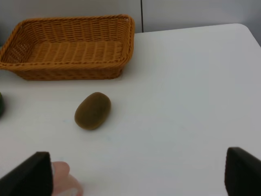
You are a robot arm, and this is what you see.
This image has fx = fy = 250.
[request] In the left-right direction, how far is the kiwi at <92, 111> from the fingers?
[a] 64 mm left
[b] 64 mm right
[reply] [a] 64 mm left
